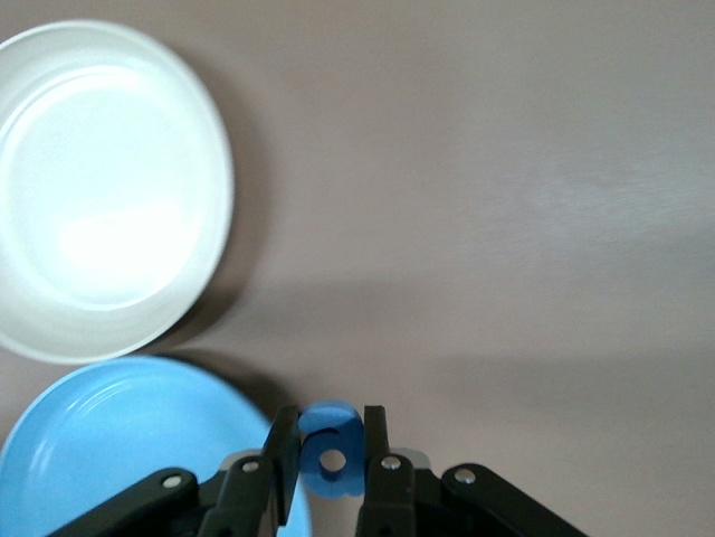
Euclidean the small blue letter seen at <331, 448>–the spot at <134, 25> (cm): 27.4
dist the spot at <35, 471> to the spot at <312, 422> (cm): 23.1
the spot at <436, 405> camera range (cm): 24.5
